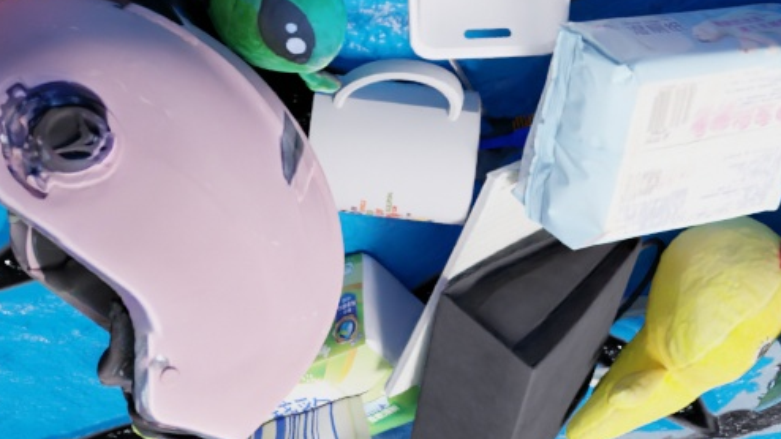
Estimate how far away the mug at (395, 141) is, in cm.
79.7
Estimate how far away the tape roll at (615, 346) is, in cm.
104.3
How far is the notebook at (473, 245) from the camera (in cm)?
88.3
